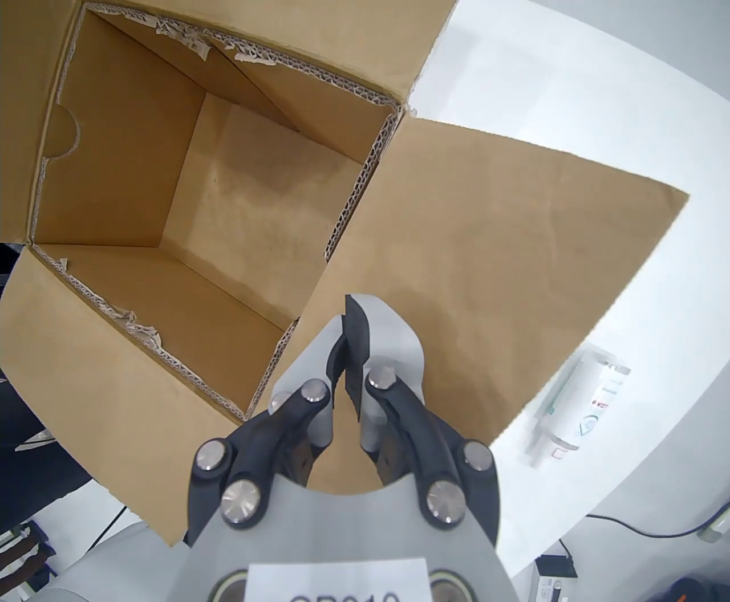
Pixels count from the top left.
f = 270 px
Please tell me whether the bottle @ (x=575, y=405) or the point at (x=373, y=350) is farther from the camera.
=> the bottle @ (x=575, y=405)
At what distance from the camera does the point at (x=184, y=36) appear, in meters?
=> 0.183 m
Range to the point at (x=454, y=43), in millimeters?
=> 263 mm
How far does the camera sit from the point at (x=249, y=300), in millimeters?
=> 367 mm
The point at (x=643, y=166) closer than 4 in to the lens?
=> no
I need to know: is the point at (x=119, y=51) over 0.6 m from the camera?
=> no
